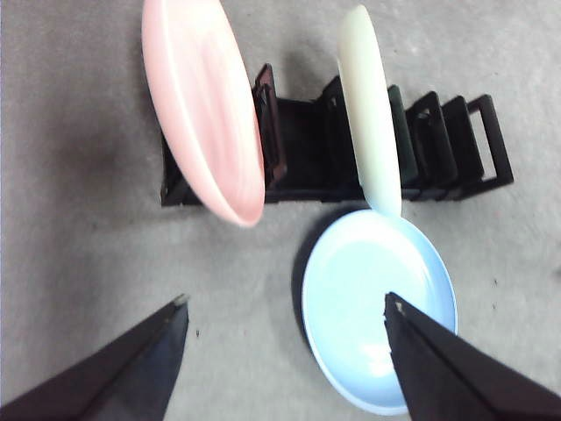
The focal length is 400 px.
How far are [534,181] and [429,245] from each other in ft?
1.016

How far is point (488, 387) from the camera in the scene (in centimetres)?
7.3

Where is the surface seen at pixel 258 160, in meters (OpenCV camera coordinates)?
(-0.027, -0.048, 0.371)

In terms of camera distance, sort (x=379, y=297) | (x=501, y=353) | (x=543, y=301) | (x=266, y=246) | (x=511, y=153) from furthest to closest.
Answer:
(x=511, y=153)
(x=543, y=301)
(x=501, y=353)
(x=379, y=297)
(x=266, y=246)

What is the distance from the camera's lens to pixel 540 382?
521 millimetres

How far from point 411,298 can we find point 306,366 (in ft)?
0.494

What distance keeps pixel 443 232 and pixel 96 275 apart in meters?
0.407

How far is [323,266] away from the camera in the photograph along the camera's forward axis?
41.1cm

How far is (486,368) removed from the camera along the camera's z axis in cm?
7.9

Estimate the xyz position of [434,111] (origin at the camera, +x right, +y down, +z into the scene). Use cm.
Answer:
(17.2, -11.6, 46.7)

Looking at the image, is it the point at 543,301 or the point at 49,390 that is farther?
the point at 543,301

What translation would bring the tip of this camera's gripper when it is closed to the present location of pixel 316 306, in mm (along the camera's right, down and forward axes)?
(28, 66, 274)

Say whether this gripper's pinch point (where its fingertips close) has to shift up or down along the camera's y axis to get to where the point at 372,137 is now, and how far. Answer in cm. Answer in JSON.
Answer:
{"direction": "up", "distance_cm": 8.7}

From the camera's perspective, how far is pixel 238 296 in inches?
14.61

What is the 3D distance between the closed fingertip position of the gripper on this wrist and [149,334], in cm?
4.3

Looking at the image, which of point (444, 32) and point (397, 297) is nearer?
point (397, 297)

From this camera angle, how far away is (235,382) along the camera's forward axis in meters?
0.348

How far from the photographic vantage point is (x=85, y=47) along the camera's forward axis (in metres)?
0.370

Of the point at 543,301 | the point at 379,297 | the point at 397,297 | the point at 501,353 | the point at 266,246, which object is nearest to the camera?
the point at 397,297

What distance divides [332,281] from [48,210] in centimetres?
26.8

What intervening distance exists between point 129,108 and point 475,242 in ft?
1.497

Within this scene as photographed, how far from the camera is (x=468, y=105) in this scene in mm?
517

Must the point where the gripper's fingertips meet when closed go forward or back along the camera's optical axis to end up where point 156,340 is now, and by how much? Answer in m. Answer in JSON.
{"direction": "back", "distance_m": 0.026}

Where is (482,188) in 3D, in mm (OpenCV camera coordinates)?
(247, -29, 505)

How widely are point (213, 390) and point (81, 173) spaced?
21.5cm

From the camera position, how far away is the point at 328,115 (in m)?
0.436

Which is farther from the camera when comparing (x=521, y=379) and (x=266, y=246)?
(x=266, y=246)
